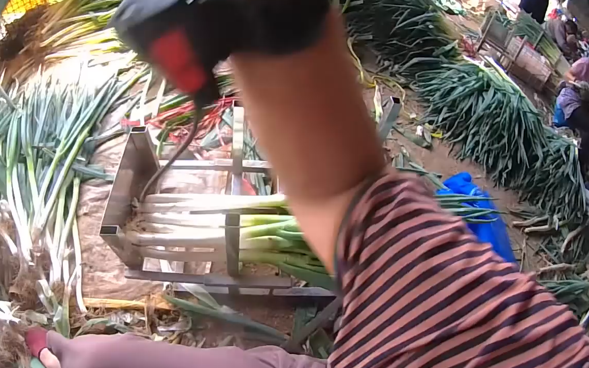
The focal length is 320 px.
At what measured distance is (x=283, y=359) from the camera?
45.6 cm

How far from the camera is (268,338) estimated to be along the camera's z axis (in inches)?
31.05

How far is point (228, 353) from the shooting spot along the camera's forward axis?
427mm

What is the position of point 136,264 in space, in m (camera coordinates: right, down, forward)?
(-0.363, 0.181, 0.648)

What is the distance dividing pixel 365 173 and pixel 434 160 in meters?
1.26

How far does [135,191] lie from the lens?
733 mm

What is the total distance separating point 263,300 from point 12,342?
0.76 metres

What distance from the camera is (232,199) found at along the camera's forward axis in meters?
0.77

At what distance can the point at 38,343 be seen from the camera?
566mm

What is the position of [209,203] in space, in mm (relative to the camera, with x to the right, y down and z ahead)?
(-204, 46, 745)

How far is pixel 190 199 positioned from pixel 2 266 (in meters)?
0.72

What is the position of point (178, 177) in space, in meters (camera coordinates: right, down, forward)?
(-0.387, -0.028, 1.017)

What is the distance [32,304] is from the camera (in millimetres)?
645

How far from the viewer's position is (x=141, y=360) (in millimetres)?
357

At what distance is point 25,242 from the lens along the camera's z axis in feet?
2.33
